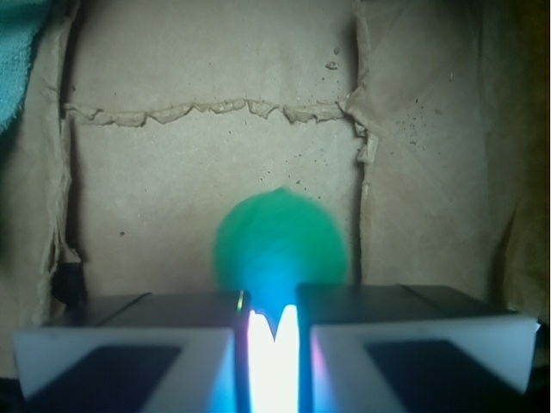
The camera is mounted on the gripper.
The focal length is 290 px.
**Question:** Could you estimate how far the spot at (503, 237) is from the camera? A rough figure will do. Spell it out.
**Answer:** Eleven centimetres

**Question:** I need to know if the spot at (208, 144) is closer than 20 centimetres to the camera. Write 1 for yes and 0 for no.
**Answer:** 1

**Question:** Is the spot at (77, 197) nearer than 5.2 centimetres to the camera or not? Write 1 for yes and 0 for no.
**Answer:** 0

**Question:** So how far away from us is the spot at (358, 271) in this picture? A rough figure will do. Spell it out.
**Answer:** Ten centimetres

